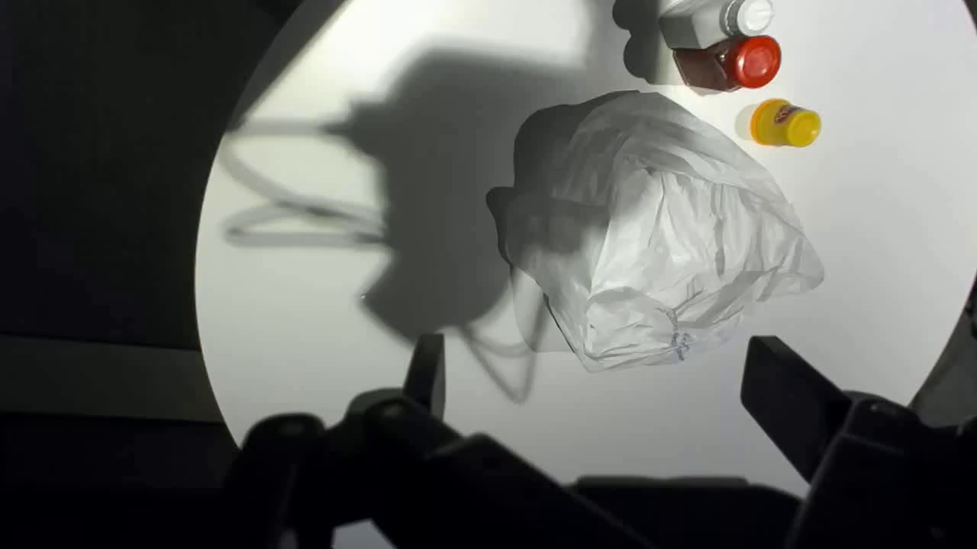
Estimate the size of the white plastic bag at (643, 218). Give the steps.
Real size: about 26.7 cm
Edge pixels: (536, 283), (748, 156)
Apparent size = sqrt((748 - 536)^2 + (283 - 156)^2) = 247 px
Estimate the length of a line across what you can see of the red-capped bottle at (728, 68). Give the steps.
Real size: about 4.4 cm
Edge pixels: (726, 40), (731, 90)
Apparent size = sqrt((731 - 726)^2 + (90 - 40)^2) = 50 px
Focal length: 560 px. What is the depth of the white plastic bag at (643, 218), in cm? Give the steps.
Depth = focal length * real size / apparent size = 560 * 26.7 / 247 = 60.5 cm
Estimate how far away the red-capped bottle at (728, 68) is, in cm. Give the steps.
Depth = focal length * real size / apparent size = 560 * 4.4 / 50 = 49.3 cm
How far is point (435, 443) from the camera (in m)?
0.101
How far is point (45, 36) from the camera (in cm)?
109.8
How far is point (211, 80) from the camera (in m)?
1.171
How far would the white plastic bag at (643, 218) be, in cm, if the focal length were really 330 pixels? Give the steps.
Depth = focal length * real size / apparent size = 330 * 26.7 / 247 = 35.7 cm
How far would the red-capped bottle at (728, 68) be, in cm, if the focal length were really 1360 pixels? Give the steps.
Depth = focal length * real size / apparent size = 1360 * 4.4 / 50 = 119.7 cm
